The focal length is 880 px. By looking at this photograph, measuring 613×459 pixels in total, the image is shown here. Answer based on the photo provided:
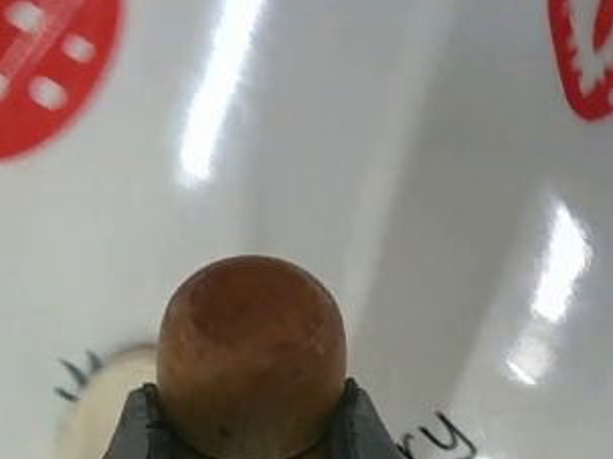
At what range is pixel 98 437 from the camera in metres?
0.26

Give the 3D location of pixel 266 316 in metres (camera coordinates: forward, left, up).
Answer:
(0.131, 0.006, -0.013)

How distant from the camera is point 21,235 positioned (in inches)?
9.27

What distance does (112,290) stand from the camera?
236mm

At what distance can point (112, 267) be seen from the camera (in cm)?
23.3

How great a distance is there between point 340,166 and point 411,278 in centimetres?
3.2

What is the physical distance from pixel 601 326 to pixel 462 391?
0.126 feet

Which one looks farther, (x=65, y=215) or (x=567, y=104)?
(x=65, y=215)

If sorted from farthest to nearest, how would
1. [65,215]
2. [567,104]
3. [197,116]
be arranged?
[65,215] > [197,116] > [567,104]

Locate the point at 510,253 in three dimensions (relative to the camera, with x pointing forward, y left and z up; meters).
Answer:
(0.203, -0.047, -0.006)

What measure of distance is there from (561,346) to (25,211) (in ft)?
0.47

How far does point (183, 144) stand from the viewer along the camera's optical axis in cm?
21.3

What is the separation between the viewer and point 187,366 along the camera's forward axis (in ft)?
0.43

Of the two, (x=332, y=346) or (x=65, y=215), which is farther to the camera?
(x=65, y=215)

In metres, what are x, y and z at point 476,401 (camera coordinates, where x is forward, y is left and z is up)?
(0.222, -0.043, -0.044)

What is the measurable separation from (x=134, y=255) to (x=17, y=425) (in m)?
0.08

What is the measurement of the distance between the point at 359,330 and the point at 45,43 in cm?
10.3

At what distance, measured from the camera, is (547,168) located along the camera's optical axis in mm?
193

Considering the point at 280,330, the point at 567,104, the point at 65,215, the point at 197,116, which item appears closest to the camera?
the point at 280,330

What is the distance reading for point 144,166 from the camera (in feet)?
0.71

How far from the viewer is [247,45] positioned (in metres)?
0.20

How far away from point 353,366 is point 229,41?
8.8 centimetres
